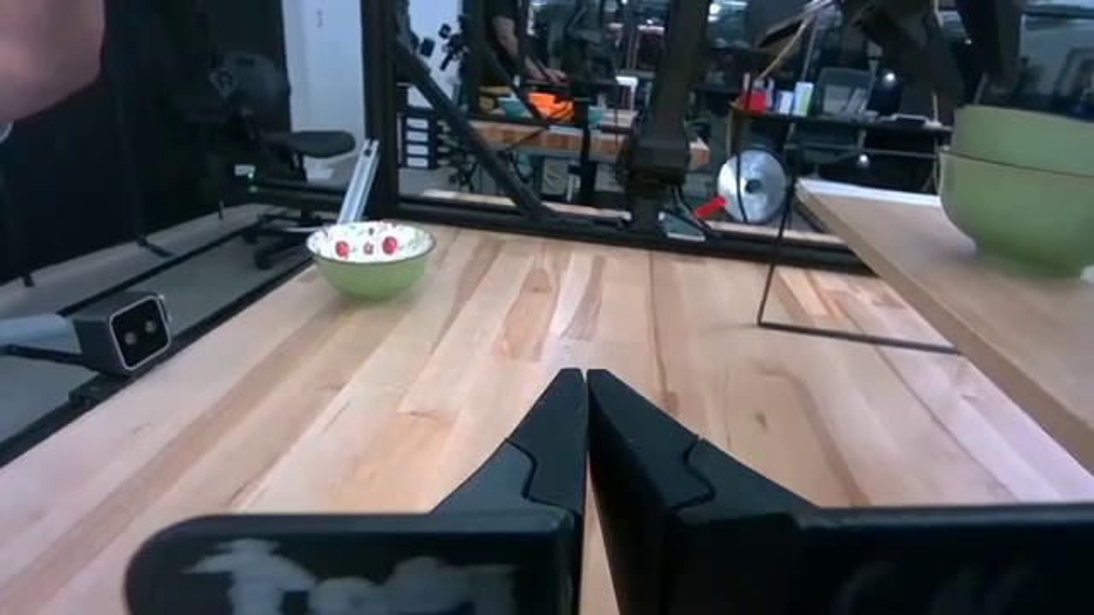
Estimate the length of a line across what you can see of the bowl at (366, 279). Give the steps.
True size ≈ 9.9 cm
Edges: (315, 261), (426, 261)
Size in the image = 426 - 315 = 111 px
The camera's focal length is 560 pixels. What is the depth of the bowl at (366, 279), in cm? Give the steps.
Distance from the camera = focal length * true size / size in the image = 560 * 9.9 / 111 = 49.9 cm
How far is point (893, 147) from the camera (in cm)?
330.9
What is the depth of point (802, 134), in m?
3.388
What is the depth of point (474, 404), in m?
0.401
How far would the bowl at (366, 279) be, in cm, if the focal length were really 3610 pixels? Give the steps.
Distance from the camera = focal length * true size / size in the image = 3610 * 9.9 / 111 = 322.0 cm
